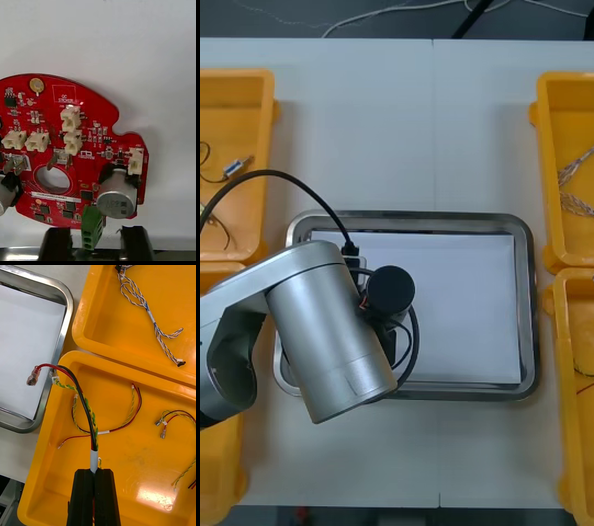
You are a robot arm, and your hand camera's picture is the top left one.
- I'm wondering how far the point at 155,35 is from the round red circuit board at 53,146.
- around 6.7 cm
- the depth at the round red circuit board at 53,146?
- around 10.4 cm
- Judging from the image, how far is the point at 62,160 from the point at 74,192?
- around 2.2 cm
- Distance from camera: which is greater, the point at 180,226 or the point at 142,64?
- the point at 180,226
